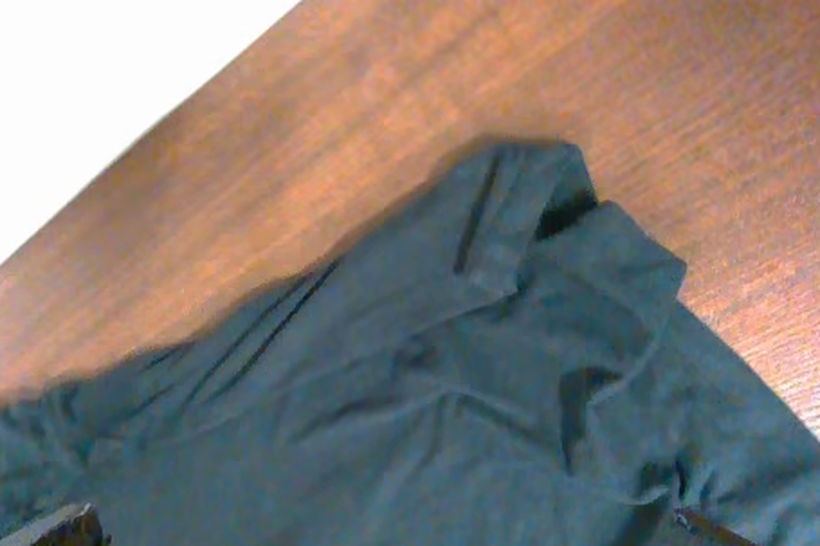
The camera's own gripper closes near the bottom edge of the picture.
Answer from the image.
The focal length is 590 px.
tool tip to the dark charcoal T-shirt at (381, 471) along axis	25 centimetres
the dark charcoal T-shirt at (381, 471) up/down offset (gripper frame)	down by 19 centimetres
